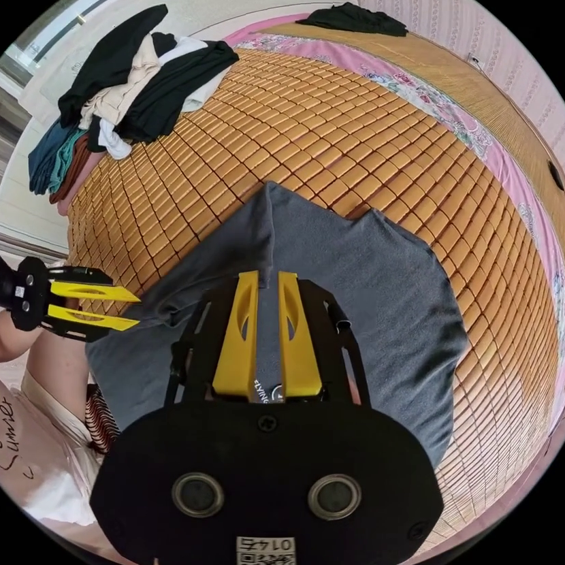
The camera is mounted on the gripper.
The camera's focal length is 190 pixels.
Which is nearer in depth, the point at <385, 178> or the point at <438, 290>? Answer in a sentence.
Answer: Of the point at <385, 178> and the point at <438, 290>, the lower depth value goes to the point at <438, 290>.
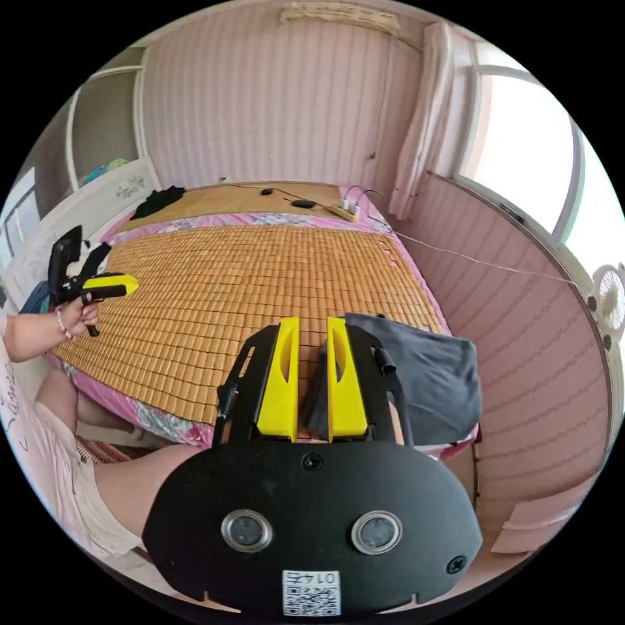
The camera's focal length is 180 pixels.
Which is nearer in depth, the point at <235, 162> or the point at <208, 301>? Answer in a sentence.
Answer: Of the point at <235, 162> and the point at <208, 301>, the lower depth value goes to the point at <208, 301>.
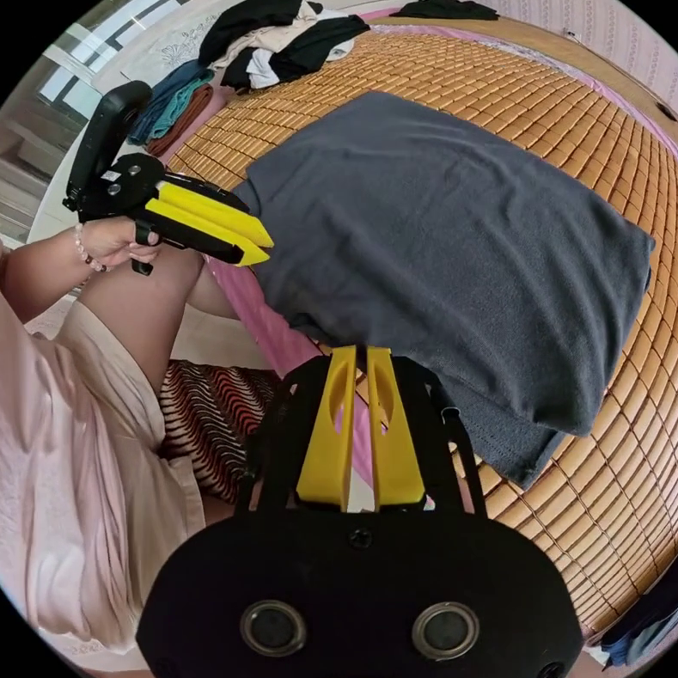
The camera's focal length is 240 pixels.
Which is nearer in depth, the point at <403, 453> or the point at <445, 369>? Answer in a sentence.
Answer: Of the point at <403, 453> and the point at <445, 369>, the lower depth value goes to the point at <403, 453>.
